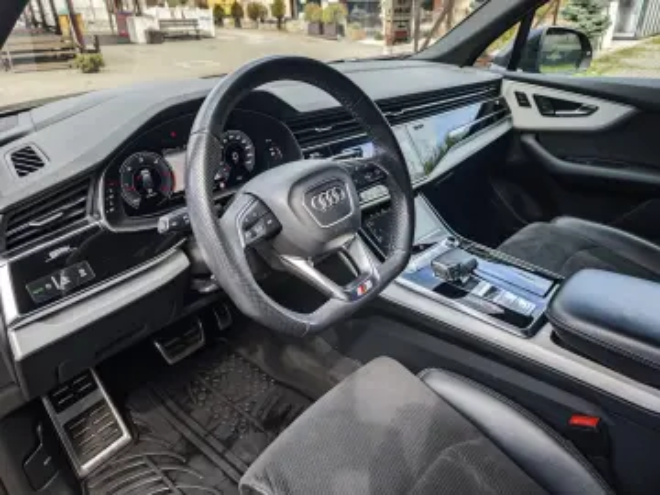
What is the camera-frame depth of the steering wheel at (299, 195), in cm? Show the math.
Edges: (295, 55), (295, 335)
Actual size parallel to the image plane ≈ 39.1 cm
Apparent size = 335 - 55 = 280 px
Focal length ≈ 440 px
Distance = focal length * actual size / apparent size = 440 * 39.1 / 280 = 61.4 cm
